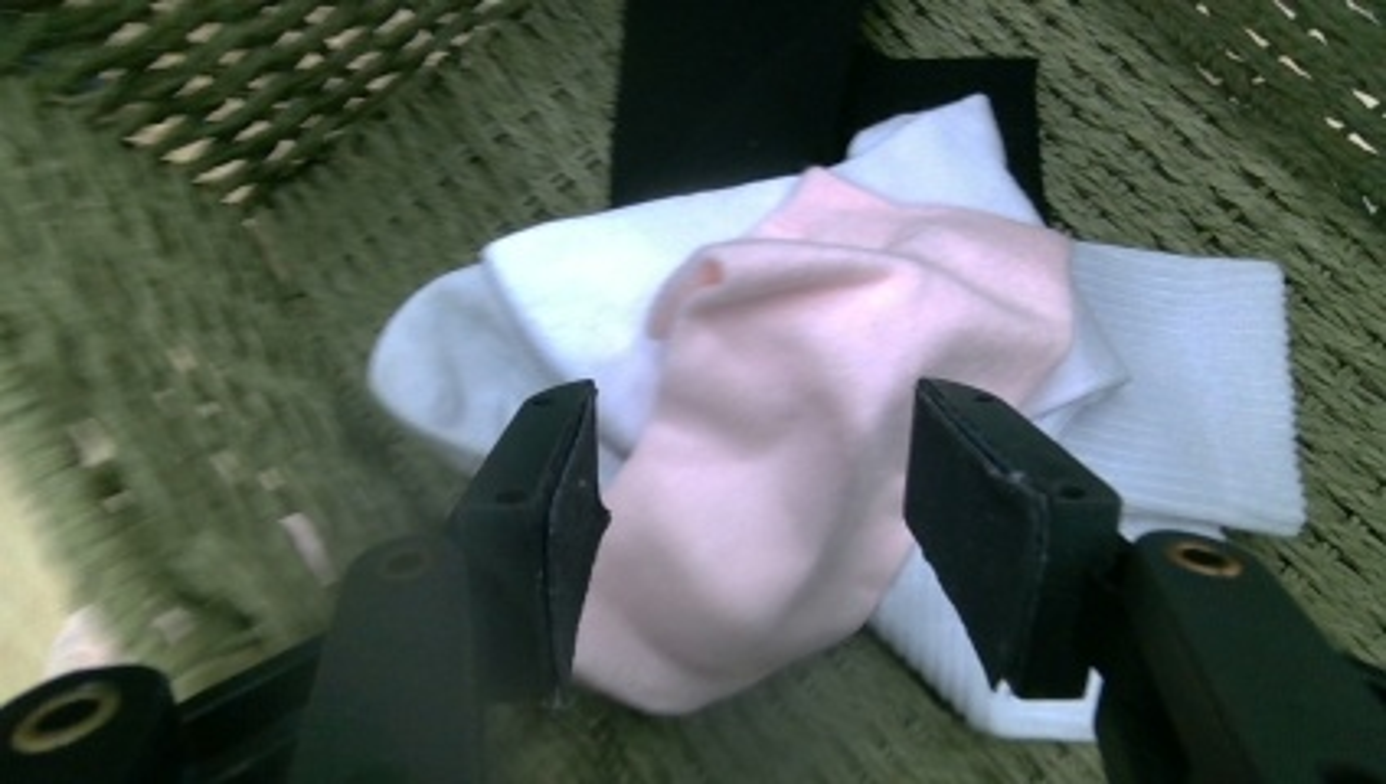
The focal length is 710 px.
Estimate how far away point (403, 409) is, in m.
0.167
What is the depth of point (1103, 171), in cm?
19.7
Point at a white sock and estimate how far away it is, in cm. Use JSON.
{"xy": [1178, 393], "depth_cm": 17.2}
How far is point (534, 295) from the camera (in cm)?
16.3
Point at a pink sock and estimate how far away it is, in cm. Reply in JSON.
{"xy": [818, 442], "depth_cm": 13.9}
